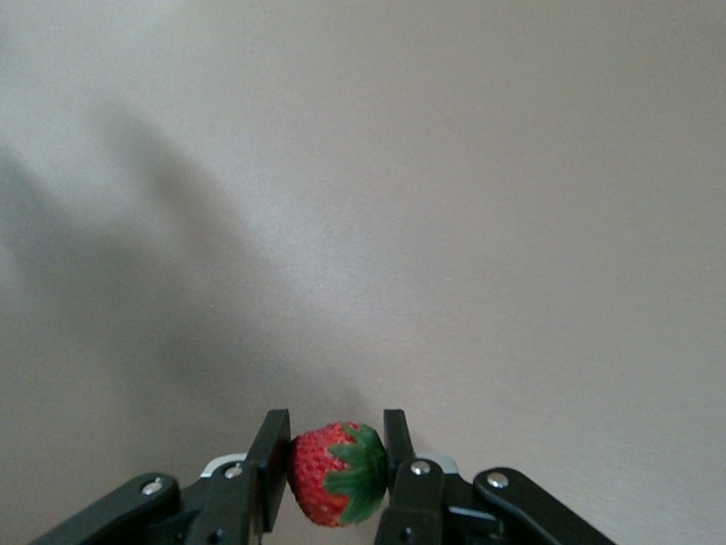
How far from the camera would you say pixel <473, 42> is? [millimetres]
Approximately 279 millimetres
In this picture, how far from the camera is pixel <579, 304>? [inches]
Approximately 8.3 inches
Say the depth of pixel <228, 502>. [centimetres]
Approximately 10.0 centimetres
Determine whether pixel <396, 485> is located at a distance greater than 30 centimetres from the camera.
No
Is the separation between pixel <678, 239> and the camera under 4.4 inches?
No
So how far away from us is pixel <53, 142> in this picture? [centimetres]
Approximately 30.2 centimetres
